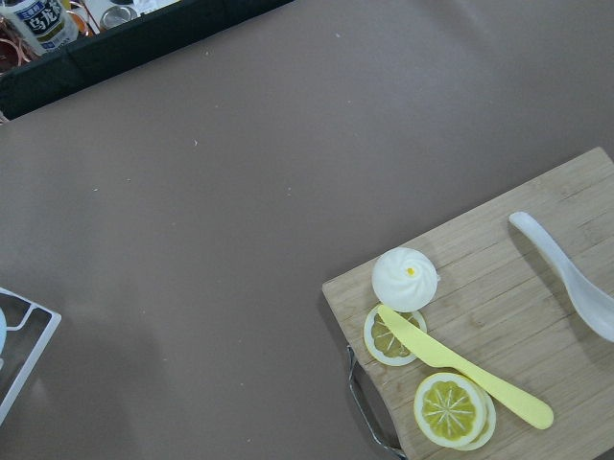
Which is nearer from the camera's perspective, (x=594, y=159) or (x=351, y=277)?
(x=351, y=277)

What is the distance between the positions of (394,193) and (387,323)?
0.472 feet

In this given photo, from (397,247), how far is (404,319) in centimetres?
6.6

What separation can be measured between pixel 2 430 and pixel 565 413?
0.51 m

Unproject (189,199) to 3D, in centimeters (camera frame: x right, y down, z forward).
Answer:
(-12.7, -3.6, 48.2)

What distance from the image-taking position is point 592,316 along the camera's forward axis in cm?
40.1

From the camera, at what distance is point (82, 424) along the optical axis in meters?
0.41

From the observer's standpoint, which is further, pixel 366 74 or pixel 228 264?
pixel 366 74

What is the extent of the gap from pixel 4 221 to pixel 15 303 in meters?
0.10

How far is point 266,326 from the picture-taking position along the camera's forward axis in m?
0.43

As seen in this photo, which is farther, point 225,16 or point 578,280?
point 225,16

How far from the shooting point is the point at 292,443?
399 mm

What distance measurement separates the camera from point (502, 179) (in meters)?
0.48

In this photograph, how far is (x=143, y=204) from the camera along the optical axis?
482mm

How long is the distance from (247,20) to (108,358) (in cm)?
42.6

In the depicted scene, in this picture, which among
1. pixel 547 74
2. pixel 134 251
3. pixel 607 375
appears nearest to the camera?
pixel 607 375

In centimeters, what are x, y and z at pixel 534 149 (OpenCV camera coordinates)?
(24.9, -9.2, 48.8)

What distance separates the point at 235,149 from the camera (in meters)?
0.50

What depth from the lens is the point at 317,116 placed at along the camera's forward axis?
1.676ft

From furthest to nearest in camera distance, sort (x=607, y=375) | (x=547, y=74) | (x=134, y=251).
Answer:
(x=547, y=74)
(x=134, y=251)
(x=607, y=375)

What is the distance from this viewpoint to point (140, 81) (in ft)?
1.76

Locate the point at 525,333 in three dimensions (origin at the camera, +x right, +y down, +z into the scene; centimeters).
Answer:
(19.9, 9.2, 40.8)

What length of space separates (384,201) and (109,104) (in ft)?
1.12
